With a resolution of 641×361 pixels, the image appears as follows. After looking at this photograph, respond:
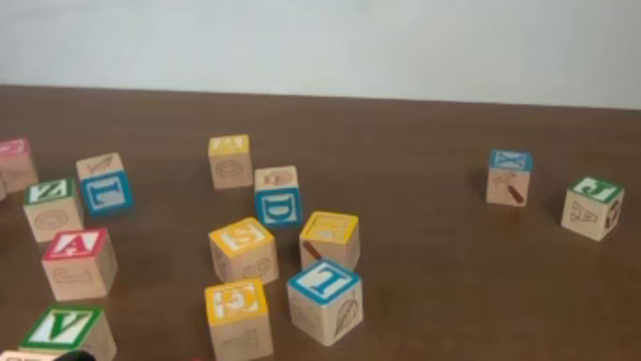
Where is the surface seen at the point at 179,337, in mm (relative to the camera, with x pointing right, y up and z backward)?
(-77, -87, -350)

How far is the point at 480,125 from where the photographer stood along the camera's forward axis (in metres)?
0.560

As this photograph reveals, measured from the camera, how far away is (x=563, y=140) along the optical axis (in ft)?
1.721

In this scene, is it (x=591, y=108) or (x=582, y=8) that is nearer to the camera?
(x=582, y=8)

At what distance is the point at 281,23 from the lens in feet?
1.988

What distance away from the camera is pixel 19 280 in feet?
1.333

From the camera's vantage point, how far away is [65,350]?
0.307 m

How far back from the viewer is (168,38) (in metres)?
0.640

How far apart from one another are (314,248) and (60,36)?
0.439 m

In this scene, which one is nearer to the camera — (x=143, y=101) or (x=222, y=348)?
(x=222, y=348)

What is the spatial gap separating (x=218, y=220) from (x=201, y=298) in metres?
0.083

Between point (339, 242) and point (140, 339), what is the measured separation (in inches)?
4.82

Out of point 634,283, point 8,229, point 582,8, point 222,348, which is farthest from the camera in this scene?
point 582,8

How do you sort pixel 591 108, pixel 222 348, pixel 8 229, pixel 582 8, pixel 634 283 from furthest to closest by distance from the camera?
pixel 591 108
pixel 582 8
pixel 8 229
pixel 634 283
pixel 222 348

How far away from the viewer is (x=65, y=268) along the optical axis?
37.3 cm

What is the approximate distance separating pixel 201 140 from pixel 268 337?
0.909ft

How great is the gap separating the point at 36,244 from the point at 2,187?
0.080 meters

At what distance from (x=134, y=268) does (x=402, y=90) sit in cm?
32.8

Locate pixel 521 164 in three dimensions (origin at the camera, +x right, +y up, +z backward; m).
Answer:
(0.148, 0.012, -0.429)

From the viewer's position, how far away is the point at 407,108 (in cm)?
59.7

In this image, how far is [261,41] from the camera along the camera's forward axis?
620mm

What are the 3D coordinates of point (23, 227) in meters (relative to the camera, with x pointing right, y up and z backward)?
(-0.208, -0.033, -0.457)
